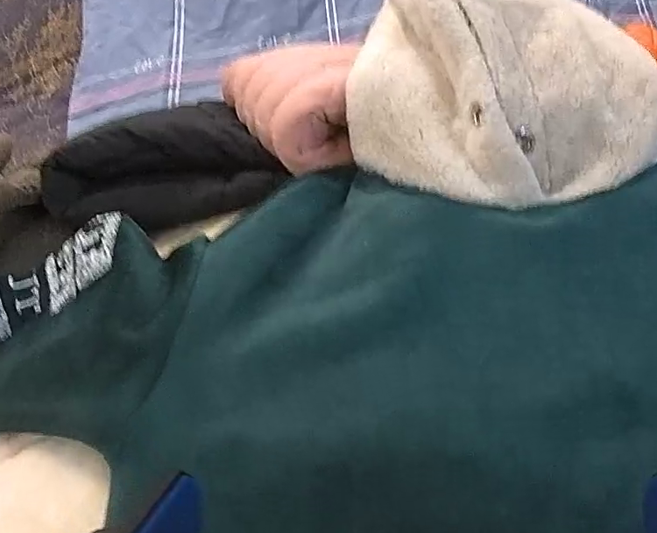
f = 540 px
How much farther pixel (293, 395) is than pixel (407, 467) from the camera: 4.6 cm.
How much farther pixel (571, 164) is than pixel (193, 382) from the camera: 4.2 cm.
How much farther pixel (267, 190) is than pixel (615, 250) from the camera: 16.0 cm.
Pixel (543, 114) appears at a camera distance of 32.4 cm.
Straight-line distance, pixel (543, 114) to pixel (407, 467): 24.0 cm.
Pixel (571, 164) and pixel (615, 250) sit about 7.3 cm from each other.
